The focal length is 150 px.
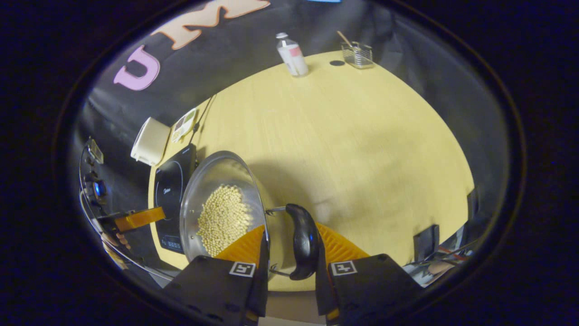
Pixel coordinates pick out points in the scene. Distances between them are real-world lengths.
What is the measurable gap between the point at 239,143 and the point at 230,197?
0.165 metres

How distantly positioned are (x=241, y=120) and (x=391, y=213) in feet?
1.389

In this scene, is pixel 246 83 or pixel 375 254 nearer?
pixel 375 254

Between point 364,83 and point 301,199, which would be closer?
point 301,199

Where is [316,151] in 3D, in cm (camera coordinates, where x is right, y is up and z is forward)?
(4.9, 3.3, 26.7)

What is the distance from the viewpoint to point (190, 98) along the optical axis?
1.595ft

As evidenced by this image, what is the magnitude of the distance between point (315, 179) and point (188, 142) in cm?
48.8

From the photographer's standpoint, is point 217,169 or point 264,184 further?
point 264,184

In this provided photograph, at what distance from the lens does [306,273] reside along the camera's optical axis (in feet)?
0.292

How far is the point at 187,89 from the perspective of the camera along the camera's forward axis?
0.430 metres

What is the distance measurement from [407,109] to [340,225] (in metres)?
0.316

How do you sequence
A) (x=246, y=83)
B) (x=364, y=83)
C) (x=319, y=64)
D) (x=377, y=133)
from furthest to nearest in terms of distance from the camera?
(x=246, y=83)
(x=319, y=64)
(x=364, y=83)
(x=377, y=133)

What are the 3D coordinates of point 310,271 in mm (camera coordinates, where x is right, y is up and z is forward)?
(17, -96, 89)

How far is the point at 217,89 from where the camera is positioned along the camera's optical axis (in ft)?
1.651

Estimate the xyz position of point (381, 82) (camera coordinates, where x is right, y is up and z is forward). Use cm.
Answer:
(24.9, 26.0, 27.8)

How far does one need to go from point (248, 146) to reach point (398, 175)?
0.317 metres

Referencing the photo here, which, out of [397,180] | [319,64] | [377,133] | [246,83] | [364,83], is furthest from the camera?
[246,83]

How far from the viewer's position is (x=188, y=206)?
0.239m

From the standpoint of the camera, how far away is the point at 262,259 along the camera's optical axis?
80 millimetres

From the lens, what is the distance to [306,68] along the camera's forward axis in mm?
346

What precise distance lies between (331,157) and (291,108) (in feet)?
0.570

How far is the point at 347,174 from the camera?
233mm

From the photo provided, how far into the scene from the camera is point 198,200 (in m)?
0.249
